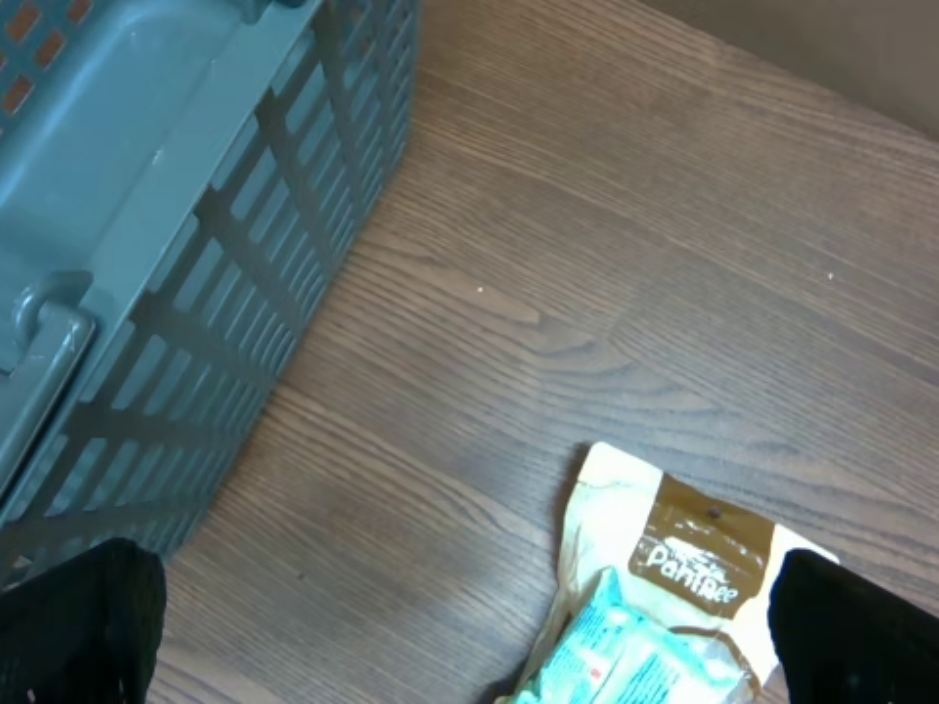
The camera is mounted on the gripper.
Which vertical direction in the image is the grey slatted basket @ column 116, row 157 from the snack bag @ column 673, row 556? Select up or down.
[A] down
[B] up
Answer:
B
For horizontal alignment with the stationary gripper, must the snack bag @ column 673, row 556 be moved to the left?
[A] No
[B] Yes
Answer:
B
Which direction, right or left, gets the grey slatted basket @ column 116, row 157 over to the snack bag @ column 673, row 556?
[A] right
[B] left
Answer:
A
